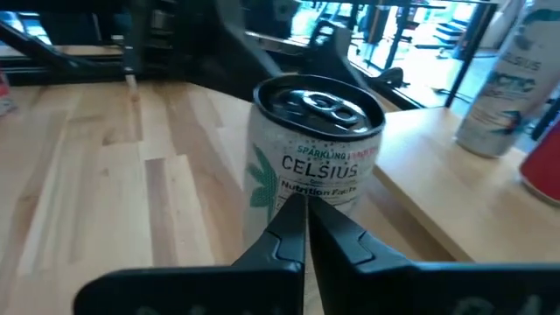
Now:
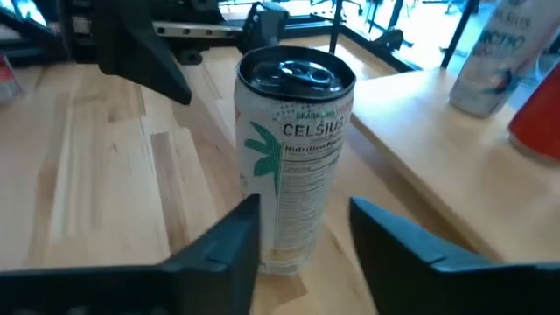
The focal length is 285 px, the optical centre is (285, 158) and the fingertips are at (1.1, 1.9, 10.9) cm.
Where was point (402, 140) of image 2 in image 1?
[412, 179]
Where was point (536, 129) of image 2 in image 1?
[549, 173]
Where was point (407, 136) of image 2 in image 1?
[416, 175]
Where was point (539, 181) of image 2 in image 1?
[557, 228]
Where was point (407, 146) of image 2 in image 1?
[417, 186]
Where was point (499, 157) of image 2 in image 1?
[512, 201]
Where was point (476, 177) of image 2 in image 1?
[490, 221]
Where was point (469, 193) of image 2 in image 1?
[484, 238]
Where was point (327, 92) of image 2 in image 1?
[348, 132]
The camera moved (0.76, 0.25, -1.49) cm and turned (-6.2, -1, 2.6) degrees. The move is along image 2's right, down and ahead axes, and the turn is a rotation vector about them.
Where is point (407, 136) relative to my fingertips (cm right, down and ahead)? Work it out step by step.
In image 1: (416, 175)
Lens distortion: small
With the camera's turn undone = (416, 175) rotated by (6.2, 1, -2.6) degrees = (422, 138)
Shift in x = 422 − 407 = 15 px
Pixels from centre = 422 − 285 = 137 px
Depth = (focal length × move right − pixels from centre × move ahead) ÷ shift = (285 × 0.76 − 137 × (-1.49)) ÷ 15 = (216.6 − (-204.13)) ÷ 15 = 420.73 ÷ 15 = 28.0 cm
Right of the camera = (x − centre x) × depth ÷ focal length = (407 − 285) × 28.0 ÷ 285 = 12.0 cm
Down from the camera = (y − centre y) × depth ÷ focal length = (136 − 158) × 28.0 ÷ 285 = -2.2 cm
Offset = (right, down, depth) − fingertips = (12.0, -2.2, 28.0) − (1.1, 1.9, 10.9) = (10.9, -4.1, 17.1) cm
Between the fingers? no
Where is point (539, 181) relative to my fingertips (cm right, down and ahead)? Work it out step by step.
In image 1: (557, 228)
Lens distortion: small
With the camera's turn undone = (557, 228) rotated by (6.2, 1, -2.6) degrees = (564, 185)
Shift in x = 564 − 539 = 25 px
Pixels from centre = 564 − 285 = 279 px
Depth = (focal length × move right − pixels from centre × move ahead) ÷ shift = (285 × 0.76 − 279 × (-1.49)) ÷ 25 = (216.6 − (-415.71)) ÷ 25 = 632.31 ÷ 25 = 25.3 cm
Right of the camera ≈ 22.9 cm
Down from the camera ≈ 2.1 cm
Offset = (right, down, depth) − fingertips = (22.9, 2.1, 25.3) − (1.1, 1.9, 10.9) = (21.8, 0.2, 14.4) cm
Between the fingers? no
